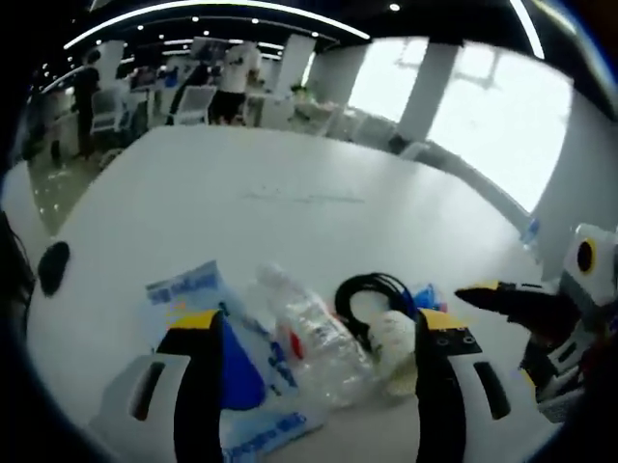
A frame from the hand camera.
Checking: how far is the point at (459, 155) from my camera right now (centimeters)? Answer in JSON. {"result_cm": 197.6}
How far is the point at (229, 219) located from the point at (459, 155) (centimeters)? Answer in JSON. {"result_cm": 264.5}
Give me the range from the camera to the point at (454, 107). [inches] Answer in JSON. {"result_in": 74.4}
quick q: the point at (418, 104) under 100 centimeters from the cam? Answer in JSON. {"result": false}
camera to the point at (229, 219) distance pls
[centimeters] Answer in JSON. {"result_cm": 32.5}
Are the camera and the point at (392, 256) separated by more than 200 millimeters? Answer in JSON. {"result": true}
